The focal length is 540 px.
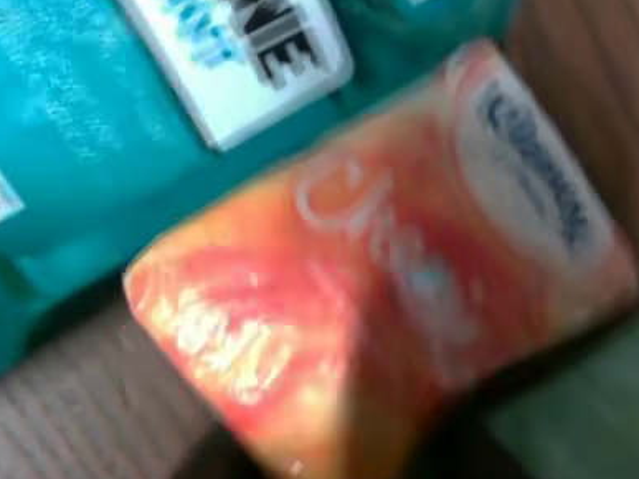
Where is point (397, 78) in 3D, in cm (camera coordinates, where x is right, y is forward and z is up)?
(1.3, 8.9, 2.7)

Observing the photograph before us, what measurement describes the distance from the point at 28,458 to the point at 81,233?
0.045 metres

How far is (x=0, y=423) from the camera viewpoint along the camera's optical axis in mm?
94

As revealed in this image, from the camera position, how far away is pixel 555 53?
126 millimetres

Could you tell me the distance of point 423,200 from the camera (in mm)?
84

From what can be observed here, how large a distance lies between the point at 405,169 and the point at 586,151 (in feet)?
0.208

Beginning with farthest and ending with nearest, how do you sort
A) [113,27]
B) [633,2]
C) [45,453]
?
1. [633,2]
2. [45,453]
3. [113,27]

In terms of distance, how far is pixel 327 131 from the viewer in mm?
87

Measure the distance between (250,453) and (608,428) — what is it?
0.233 feet

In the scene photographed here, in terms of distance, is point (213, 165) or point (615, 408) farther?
point (615, 408)

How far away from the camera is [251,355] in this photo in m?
0.078

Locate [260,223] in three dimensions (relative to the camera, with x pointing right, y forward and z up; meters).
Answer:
(-0.009, 0.081, 0.002)

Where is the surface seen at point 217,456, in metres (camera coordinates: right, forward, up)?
(-0.014, 0.074, -0.030)

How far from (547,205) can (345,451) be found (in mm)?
51

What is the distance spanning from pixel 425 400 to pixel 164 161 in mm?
52

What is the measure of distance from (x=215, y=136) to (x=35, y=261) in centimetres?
3.2

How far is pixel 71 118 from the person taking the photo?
0.073 metres

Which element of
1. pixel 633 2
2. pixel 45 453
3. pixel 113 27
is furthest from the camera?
pixel 633 2

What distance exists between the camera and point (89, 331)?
9.8 cm

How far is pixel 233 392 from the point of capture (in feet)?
0.253

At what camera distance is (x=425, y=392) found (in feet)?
0.262

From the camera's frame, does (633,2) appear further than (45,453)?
Yes
